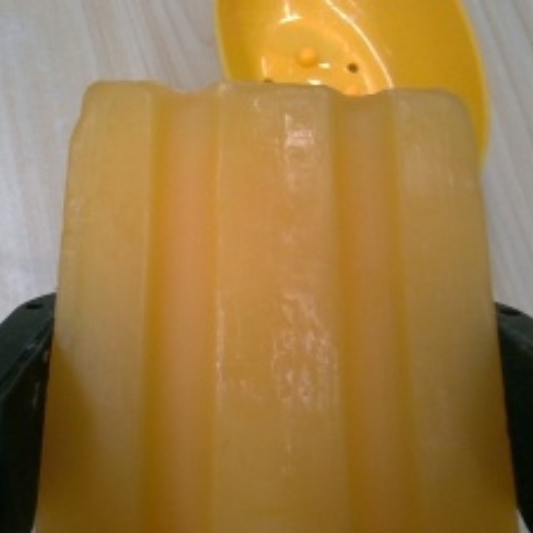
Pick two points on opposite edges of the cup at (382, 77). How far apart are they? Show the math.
Physical size: about 9.5 cm
Edges: (227, 77), (482, 77)
Apparent size = 482 - 227 = 255 px
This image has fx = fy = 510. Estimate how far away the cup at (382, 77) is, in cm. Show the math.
Distance from the camera = focal length * physical size / apparent size = 510 * 9.5 / 255 = 19.0 cm
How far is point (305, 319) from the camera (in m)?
0.07
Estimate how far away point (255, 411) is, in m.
0.07
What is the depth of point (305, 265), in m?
0.08
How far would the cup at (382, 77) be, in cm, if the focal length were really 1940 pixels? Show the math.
Distance from the camera = focal length * physical size / apparent size = 1940 * 9.5 / 255 = 72.3 cm
